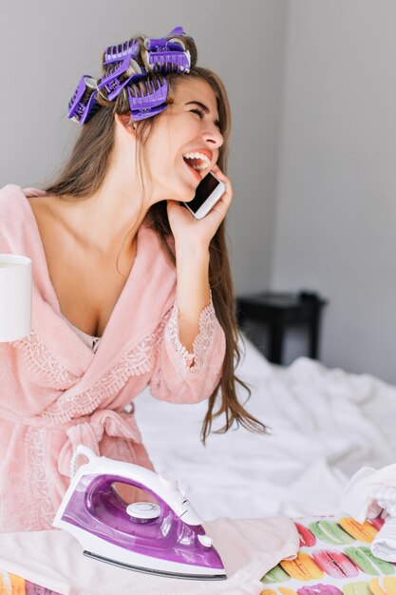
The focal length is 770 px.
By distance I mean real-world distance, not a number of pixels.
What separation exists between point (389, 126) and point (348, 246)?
604mm

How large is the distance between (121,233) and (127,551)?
61 centimetres

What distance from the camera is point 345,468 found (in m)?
2.24

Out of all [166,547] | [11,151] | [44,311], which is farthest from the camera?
[11,151]

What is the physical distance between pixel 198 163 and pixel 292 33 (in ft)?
9.04

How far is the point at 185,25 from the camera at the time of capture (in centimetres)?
300

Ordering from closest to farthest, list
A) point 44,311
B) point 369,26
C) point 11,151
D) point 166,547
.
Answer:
point 166,547 → point 44,311 → point 11,151 → point 369,26

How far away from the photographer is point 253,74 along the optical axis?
3.65 meters

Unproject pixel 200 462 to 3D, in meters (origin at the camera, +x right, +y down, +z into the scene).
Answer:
(0.01, 0.47, 2.19)

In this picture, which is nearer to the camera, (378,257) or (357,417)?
(357,417)

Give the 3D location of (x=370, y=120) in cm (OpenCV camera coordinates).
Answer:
(82, -84, 365)

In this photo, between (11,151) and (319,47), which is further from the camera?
(319,47)

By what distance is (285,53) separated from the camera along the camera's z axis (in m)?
3.91

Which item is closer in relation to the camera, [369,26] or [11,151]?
[11,151]

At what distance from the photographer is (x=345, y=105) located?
3.74m

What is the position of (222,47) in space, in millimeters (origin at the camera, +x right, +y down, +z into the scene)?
(107, -1082, 3309)

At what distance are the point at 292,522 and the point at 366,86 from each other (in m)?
2.87

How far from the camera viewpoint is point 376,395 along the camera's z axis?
2.82 m

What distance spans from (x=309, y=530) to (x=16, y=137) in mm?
1748

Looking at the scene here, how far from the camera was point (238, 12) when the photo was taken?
3.39 meters

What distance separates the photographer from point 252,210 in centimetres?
385

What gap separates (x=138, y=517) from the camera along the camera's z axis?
1.08 metres

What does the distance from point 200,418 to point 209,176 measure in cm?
117
